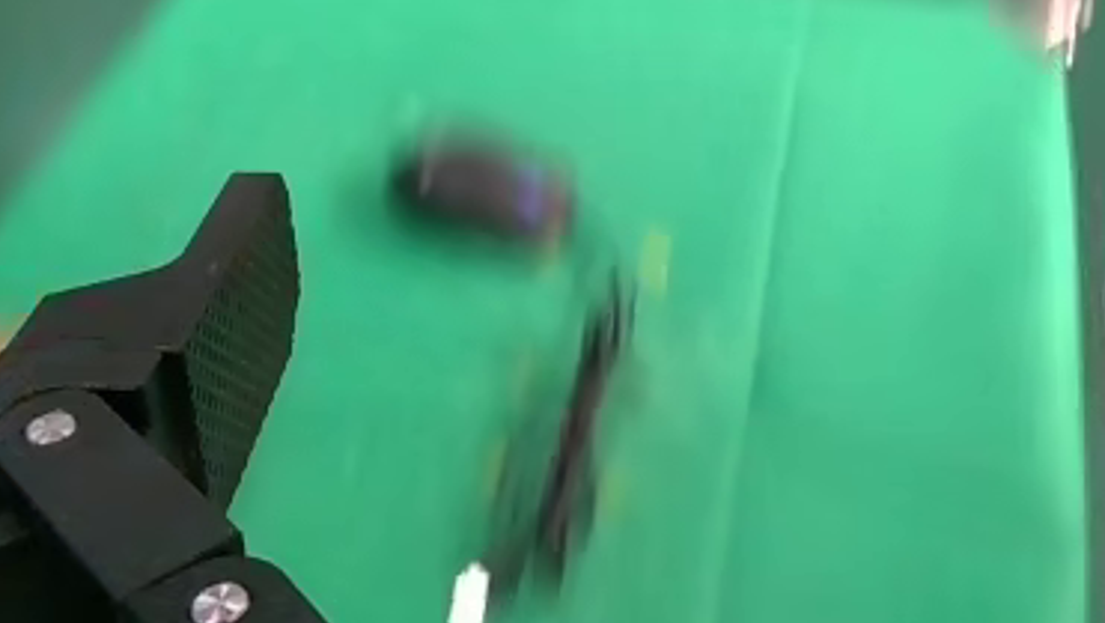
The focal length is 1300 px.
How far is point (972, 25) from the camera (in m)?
0.682
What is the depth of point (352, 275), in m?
0.608
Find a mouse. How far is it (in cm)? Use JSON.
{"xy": [481, 189], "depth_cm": 60.3}
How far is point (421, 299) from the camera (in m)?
0.598
